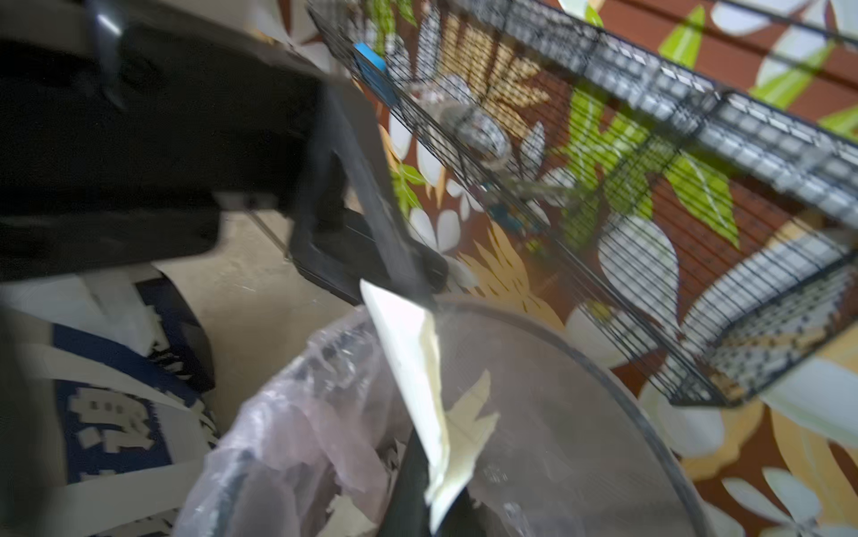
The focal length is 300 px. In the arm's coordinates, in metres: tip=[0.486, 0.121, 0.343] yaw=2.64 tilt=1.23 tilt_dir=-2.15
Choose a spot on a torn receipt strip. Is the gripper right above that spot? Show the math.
Torn receipt strip: pixel (454, 435)
Where the gripper would land: (429, 439)
Gap right in the picture ≈ 0.005 m
Gap up in the picture ≈ -0.002 m
Picture right, in the arm's axes = (cos(yaw), sin(yaw)) = (cos(2.64), sin(2.64)) = (-0.877, 0.481)
Picture up, in the arm's axes = (-sin(yaw), cos(yaw)) = (-0.481, -0.877)
Move = gap right · picture right + gap up · picture up = 0.005 · (-0.877, 0.481) + (-0.002) · (-0.481, -0.877) = (-0.003, 0.004) m
Goal = tip + move = (0.486, 0.121) + (-0.003, 0.004) = (0.483, 0.125) m
Distance to move = √((-0.003)² + 0.004²) = 0.005 m
Lined up (within 0.02 m)? 0.005 < 0.02, so yes
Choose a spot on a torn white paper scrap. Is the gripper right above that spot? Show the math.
Torn white paper scrap: pixel (344, 517)
Where the gripper would land: (429, 439)
Gap right in the picture ≈ -0.022 m
Gap up in the picture ≈ -0.004 m
Picture right, in the arm's axes = (cos(yaw), sin(yaw)) = (cos(2.64), sin(2.64)) = (-0.877, 0.481)
Picture up, in the arm's axes = (-sin(yaw), cos(yaw)) = (-0.481, -0.877)
Move = gap right · picture right + gap up · picture up = -0.022 · (-0.877, 0.481) + (-0.004) · (-0.481, -0.877) = (0.021, -0.007) m
Goal = tip + move = (0.486, 0.121) + (0.021, -0.007) = (0.507, 0.114) m
Distance to move = √(0.021² + (-0.007)²) = 0.022 m
Lined up (within 0.02 m)? 0.022 ≥ 0.02, so no
